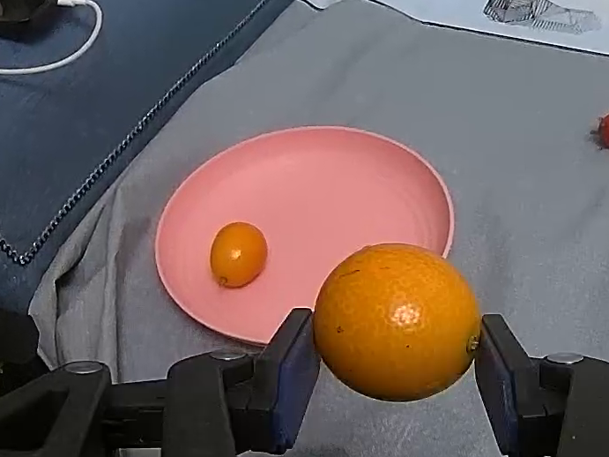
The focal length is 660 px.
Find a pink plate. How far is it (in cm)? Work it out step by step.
Pixel: (328, 192)
Edge pixels: (165, 286), (422, 158)
Apparent size = √((422 - 165)² + (286 - 158)²) = 287 px
True size ≈ 19.8 cm
Distance from the camera = focal length · true size / apparent size = 660 · 19.8 / 287 = 45.5 cm
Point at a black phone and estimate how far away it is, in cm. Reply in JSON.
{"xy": [10, 2], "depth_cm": 40.5}
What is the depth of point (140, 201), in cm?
45.0
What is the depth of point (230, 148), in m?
0.484
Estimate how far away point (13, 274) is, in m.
0.372
